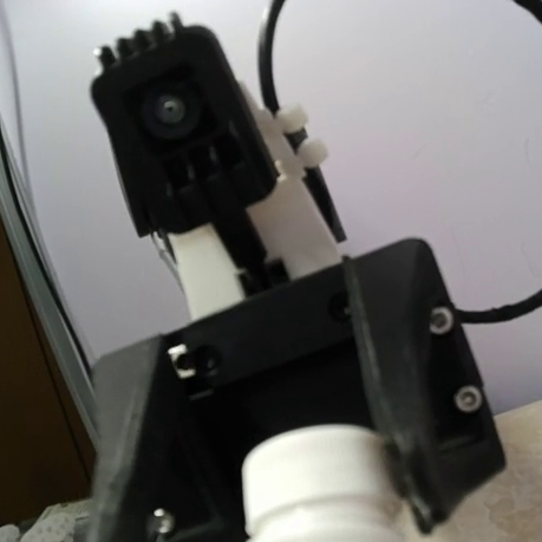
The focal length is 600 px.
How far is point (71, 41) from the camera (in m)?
0.662
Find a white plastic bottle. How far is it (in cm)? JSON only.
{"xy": [320, 501], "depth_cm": 8.4}
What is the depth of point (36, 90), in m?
0.671
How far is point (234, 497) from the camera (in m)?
0.163
